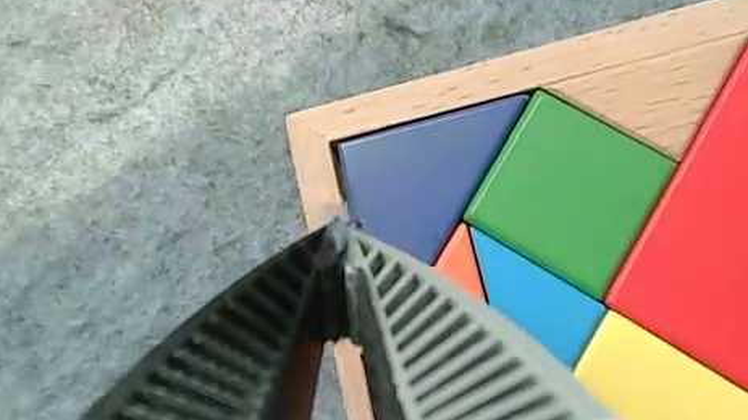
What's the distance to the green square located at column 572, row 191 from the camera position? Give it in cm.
16.3 cm
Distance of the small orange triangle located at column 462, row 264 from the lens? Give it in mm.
165 mm
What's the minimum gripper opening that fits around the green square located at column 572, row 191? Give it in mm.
34 mm
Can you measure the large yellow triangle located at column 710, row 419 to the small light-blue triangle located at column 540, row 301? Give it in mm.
41 mm
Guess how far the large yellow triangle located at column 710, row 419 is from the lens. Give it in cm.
15.1 cm
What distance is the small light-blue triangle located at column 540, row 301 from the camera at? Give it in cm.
16.1 cm
